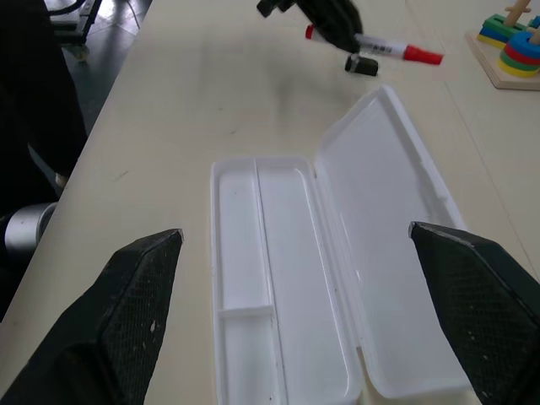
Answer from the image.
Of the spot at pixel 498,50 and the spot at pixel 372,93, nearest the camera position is the spot at pixel 372,93.
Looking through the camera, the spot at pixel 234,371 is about 20.7 centimetres away.
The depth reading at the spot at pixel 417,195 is 19.5 centimetres.
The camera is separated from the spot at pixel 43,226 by 35.6 centimetres.
